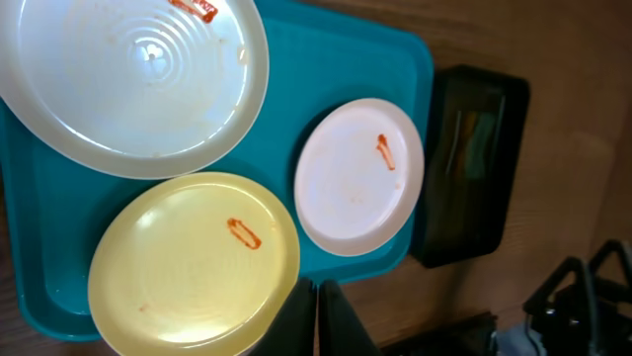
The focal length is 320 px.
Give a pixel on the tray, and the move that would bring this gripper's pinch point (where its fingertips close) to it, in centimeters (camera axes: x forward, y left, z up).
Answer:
(336, 59), offset (25.3, -2.1, 16.3)

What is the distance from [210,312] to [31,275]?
149 millimetres

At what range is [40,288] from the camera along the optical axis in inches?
9.91

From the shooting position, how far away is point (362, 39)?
36.0cm

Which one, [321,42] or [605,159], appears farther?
[605,159]

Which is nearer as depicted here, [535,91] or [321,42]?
[321,42]

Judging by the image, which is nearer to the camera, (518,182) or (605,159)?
(518,182)

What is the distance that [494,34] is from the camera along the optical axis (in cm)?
47.5

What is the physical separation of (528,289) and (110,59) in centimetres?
84.1

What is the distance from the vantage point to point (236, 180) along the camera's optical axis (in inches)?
12.02

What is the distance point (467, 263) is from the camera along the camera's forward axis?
22.01 inches

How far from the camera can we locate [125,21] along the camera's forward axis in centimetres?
24.2

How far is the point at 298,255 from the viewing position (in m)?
0.351

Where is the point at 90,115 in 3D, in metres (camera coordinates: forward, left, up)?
(0.243, 0.174, 0.049)

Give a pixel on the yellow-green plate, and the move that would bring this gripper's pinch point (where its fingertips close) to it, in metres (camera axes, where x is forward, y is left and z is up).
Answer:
[193,262], offset (0.209, 0.118, -0.046)

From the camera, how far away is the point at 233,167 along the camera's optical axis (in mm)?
317

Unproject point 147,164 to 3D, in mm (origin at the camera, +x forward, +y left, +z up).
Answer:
(269, 143, 12)

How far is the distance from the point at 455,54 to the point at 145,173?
16.33 inches

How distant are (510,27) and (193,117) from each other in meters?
0.491
